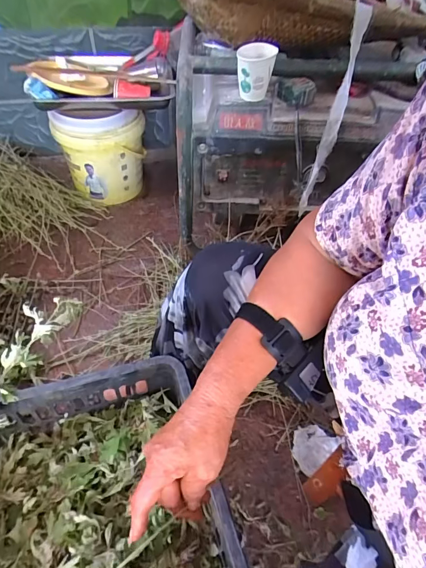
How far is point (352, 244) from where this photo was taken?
0.339m

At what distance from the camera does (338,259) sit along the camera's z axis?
14.74 inches

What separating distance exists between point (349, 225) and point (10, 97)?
58.56 inches

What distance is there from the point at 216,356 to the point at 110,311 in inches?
26.54

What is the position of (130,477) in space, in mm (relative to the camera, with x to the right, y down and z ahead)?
(-119, 278, 547)

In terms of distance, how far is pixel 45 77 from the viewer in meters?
1.134

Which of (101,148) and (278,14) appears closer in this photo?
(278,14)

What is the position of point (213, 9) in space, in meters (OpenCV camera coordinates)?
(0.000, -0.486, 0.675)

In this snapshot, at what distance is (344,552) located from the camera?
400mm

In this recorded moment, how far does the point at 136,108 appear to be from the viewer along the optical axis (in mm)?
1105

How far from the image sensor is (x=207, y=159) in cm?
85.5

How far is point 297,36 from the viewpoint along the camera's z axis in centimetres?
74.1

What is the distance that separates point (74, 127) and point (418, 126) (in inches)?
42.10

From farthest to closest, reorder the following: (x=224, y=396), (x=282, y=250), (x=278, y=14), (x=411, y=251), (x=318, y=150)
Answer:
(x=318, y=150) > (x=278, y=14) > (x=282, y=250) > (x=224, y=396) > (x=411, y=251)

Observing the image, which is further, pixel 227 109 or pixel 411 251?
pixel 227 109

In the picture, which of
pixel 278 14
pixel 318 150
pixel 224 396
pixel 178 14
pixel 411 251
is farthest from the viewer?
pixel 178 14

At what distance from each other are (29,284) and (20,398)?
0.549 meters

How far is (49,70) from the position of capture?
115.1 centimetres

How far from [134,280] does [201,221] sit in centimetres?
30.5

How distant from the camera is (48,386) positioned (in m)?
0.560

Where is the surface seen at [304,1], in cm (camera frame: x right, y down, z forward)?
(16.4, -50.2, 67.8)

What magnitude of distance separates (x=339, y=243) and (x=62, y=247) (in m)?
0.970
